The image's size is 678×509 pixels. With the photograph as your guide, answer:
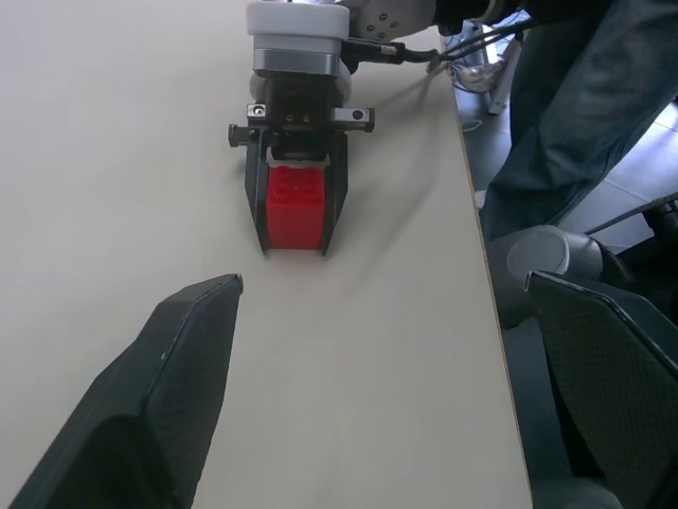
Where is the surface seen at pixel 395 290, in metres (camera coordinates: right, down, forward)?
(0.031, 0.019, 0.229)

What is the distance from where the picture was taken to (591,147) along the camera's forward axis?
2.359 feet

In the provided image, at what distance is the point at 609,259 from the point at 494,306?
266 mm

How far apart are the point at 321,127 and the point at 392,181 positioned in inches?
2.70

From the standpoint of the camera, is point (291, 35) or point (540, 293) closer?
point (540, 293)

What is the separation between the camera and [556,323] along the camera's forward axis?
8.8cm

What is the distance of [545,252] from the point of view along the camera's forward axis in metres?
0.410

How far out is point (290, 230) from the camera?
23.0 cm

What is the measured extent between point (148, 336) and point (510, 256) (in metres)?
0.434

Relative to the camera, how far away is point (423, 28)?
0.289 metres

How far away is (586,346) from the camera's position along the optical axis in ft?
0.255

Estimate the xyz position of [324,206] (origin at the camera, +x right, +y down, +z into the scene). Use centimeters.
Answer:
(-0.8, -2.7, 22.7)

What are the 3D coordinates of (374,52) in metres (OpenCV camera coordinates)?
(0.022, -0.125, 0.255)

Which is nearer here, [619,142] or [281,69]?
[281,69]

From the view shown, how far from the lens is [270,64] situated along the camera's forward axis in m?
0.196

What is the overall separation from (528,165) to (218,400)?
0.840 m

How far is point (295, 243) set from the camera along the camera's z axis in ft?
0.781

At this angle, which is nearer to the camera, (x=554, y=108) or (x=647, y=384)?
(x=647, y=384)

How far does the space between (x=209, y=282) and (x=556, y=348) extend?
76 millimetres

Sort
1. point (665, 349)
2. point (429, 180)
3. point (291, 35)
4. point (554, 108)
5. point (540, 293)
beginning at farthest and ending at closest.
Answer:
point (554, 108), point (429, 180), point (291, 35), point (540, 293), point (665, 349)

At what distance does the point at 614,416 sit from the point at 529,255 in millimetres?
385

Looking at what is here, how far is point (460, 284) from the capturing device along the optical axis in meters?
0.234

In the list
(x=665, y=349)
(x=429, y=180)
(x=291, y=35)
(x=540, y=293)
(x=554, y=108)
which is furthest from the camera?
(x=554, y=108)
